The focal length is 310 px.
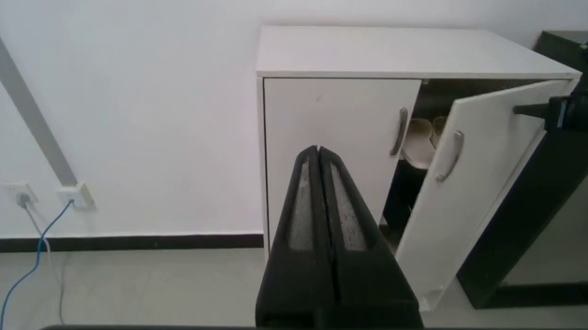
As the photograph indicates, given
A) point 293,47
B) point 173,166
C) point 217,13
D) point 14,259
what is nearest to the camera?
point 293,47

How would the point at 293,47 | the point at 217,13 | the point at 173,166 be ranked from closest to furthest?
the point at 293,47 < the point at 217,13 < the point at 173,166

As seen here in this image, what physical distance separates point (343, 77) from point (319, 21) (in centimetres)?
28.0

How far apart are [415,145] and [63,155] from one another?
88.7 centimetres

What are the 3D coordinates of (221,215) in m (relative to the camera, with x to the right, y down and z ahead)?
(-0.235, 0.164, 0.991)

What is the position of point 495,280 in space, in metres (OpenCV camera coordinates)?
(0.545, 0.314, 0.820)

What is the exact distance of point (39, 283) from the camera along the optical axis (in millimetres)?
969

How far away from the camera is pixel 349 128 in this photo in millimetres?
498

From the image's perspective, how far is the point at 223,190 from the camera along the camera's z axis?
926 millimetres

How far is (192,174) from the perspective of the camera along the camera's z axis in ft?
2.89

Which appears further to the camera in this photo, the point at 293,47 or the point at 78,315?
the point at 78,315

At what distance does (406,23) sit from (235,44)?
1.231 ft

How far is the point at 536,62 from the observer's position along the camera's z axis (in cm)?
50.1

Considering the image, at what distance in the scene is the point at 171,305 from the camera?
93.2cm

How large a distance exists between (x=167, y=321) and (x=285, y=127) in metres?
0.76

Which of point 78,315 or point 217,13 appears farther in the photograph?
point 78,315

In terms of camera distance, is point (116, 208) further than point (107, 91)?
Yes

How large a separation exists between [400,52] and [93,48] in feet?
2.06

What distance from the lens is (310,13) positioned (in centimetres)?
64.6

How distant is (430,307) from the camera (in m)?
0.91

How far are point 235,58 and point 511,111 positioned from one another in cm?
53.8

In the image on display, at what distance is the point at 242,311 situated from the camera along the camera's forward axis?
924mm

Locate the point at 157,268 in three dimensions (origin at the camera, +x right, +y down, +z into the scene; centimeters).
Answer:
(-45.4, 34.7, 101.3)
